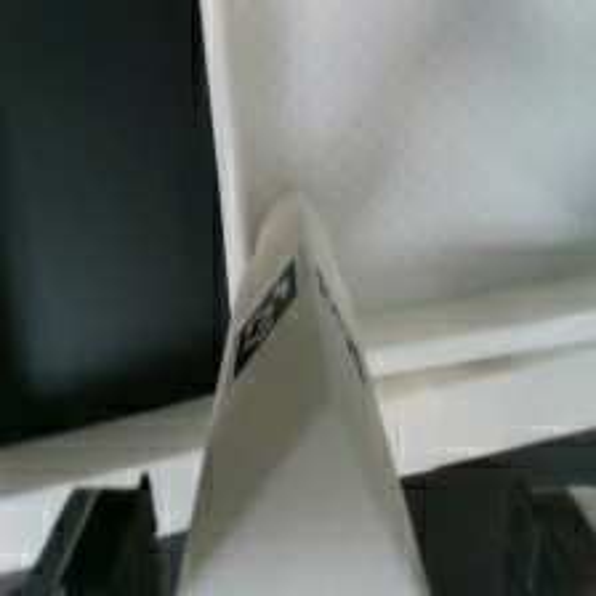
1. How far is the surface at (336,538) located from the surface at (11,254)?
about 184 millimetres
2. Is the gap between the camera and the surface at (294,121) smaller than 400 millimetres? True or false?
true
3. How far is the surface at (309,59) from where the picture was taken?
about 177 millimetres
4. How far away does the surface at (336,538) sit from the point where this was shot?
about 66 millimetres
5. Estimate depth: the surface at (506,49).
about 179 millimetres
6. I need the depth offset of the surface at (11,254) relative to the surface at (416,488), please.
about -29 millimetres
